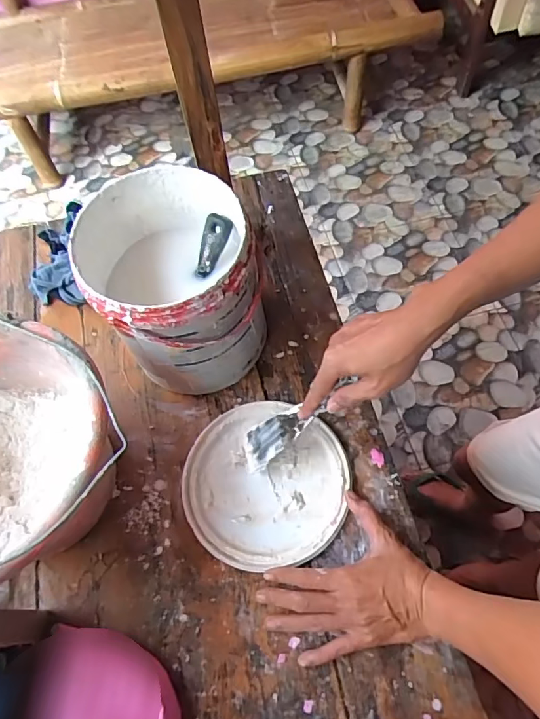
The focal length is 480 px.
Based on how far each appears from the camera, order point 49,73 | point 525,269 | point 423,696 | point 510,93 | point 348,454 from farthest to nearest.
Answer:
point 510,93
point 49,73
point 348,454
point 423,696
point 525,269

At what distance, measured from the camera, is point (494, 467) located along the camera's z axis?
66.3 centimetres

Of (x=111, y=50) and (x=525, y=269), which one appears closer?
(x=525, y=269)

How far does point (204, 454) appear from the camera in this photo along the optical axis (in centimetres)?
54.4

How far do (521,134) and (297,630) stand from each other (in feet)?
6.509

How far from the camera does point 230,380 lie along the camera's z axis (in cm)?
57.4

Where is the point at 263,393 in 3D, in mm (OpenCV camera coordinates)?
(-7, 41, 574)

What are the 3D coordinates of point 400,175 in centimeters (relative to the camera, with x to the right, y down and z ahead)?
(47.3, -67.1, 174.1)

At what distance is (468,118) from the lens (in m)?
1.886

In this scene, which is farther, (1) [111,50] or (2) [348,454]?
(1) [111,50]

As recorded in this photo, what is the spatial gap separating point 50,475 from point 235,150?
5.390ft

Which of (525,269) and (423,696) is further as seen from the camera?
(423,696)

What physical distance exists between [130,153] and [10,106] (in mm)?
450

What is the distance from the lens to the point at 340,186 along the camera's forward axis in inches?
68.32

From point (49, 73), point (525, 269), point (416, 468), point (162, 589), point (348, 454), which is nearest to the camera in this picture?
point (525, 269)

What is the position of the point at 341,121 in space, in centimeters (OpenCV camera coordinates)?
(28.3, -94.1, 189.0)

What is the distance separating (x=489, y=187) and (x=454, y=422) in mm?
922

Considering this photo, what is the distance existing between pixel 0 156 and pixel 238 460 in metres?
1.999

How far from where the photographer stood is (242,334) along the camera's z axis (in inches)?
20.35

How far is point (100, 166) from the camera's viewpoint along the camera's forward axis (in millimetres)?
1879

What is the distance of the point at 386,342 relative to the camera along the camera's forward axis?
1.313 ft

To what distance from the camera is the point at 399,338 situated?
39.5 centimetres

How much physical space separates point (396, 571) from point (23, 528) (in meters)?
0.371
